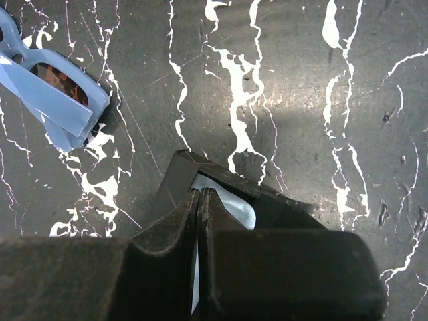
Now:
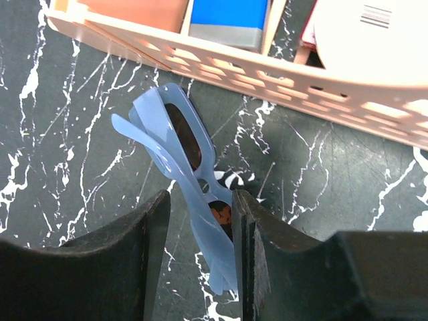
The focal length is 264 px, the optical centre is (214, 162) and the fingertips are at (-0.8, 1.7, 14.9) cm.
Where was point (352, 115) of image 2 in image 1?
out of view
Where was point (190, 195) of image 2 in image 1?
out of view
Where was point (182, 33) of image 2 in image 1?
out of view
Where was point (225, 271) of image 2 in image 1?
[60, 120]
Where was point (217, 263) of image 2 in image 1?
[44, 112]
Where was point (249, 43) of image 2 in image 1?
out of view
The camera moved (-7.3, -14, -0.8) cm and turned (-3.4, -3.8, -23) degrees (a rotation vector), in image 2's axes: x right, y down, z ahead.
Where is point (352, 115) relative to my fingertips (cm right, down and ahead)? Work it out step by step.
In image 1: out of view, so can't triangulate
Estimated depth: about 13.6 cm
Right of the camera = (x - centre x) * depth / focal length = (352 - 214) * 13.6 / 264 = 7.1 cm
Down from the camera = (y - centre y) * depth / focal length = (115 - 162) * 13.6 / 264 = -2.4 cm
From the fingertips = (right, down, depth) - fingertips = (7.1, -2.4, 13.6) - (-0.8, 1.7, 14.9) = (7.9, -4.1, -1.3) cm
Is that point where the fingertips would close? no
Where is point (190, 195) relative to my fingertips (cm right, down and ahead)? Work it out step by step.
In image 1: out of view, so can't triangulate
Estimated depth: about 16.3 cm
Right of the camera = (x - centre x) * depth / focal length = (190 - 214) * 16.3 / 264 = -1.5 cm
Down from the camera = (y - centre y) * depth / focal length = (195 - 162) * 16.3 / 264 = 2.0 cm
From the fingertips = (right, down, depth) - fingertips = (-1.5, 2.0, 16.3) - (-0.8, 1.7, 14.9) = (-0.7, 0.3, 1.4) cm
Is that point where the fingertips would close? maybe
